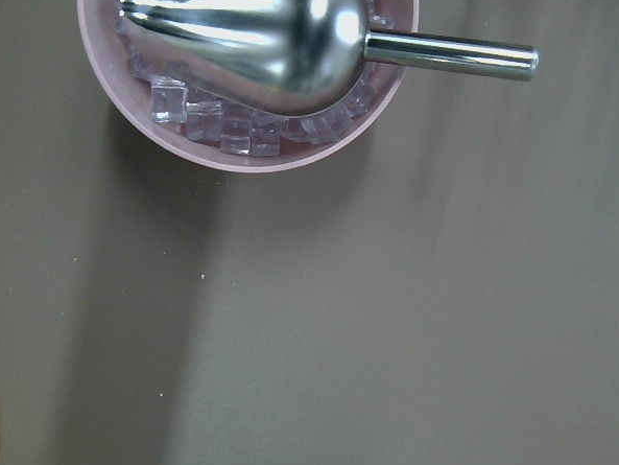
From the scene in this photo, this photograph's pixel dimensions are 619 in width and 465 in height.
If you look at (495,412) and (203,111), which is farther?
(495,412)

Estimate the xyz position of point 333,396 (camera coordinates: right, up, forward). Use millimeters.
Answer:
(19, -132, 389)

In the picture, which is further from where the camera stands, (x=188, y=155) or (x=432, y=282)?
(x=432, y=282)

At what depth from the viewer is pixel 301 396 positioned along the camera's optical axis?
15.26 inches

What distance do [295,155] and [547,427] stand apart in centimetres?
30.9

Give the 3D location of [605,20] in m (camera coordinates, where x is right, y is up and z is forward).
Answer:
(0.244, 0.175, 0.391)

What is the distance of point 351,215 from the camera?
1.263 ft

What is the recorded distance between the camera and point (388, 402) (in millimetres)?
392

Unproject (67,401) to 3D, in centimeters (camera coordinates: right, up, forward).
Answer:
(-18.8, -13.1, 37.7)

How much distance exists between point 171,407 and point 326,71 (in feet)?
0.914

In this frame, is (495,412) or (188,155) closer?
(188,155)

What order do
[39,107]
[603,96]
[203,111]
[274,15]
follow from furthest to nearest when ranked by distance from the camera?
[603,96] > [39,107] > [203,111] > [274,15]

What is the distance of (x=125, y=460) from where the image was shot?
381 millimetres

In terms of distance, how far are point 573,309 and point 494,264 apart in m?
0.078

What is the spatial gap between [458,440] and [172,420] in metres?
0.232

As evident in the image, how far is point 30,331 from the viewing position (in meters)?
0.374

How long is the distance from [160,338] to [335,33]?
25.9cm

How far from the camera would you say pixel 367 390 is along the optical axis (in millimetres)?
391

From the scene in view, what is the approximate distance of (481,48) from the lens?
265mm

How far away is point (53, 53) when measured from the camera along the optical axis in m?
0.367

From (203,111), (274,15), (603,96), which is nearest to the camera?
(274,15)

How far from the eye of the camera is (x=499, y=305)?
394 mm

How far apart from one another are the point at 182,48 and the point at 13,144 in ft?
0.572
